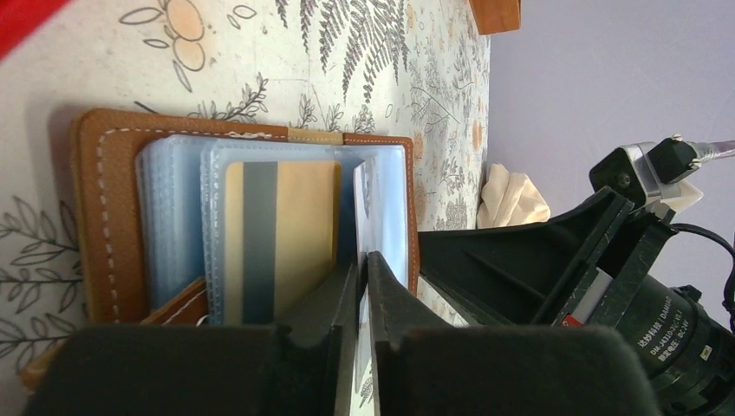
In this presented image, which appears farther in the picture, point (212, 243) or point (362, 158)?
point (362, 158)

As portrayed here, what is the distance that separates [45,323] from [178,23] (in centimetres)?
6.7

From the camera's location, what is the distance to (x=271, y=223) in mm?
94

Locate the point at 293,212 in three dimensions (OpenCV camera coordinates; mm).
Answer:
(-20, 0, 100)

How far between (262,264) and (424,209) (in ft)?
0.62

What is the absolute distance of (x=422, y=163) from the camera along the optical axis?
0.856 ft

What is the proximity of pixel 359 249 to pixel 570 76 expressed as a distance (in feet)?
1.93

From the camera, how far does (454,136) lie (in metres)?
0.35

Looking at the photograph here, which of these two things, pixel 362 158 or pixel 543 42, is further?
pixel 543 42

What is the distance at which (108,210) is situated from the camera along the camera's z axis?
0.07 meters

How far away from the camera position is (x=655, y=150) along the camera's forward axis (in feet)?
0.72

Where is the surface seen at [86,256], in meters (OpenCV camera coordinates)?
(-0.052, 0.008, 0.067)

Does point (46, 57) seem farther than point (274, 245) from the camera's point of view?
No

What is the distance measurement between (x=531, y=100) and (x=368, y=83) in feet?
1.64

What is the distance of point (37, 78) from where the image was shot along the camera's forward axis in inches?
2.43

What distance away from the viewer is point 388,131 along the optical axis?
204mm

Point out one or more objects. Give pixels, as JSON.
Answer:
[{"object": "clear plastic sleeve", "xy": [173, 217]}]

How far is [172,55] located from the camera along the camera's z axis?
84 millimetres
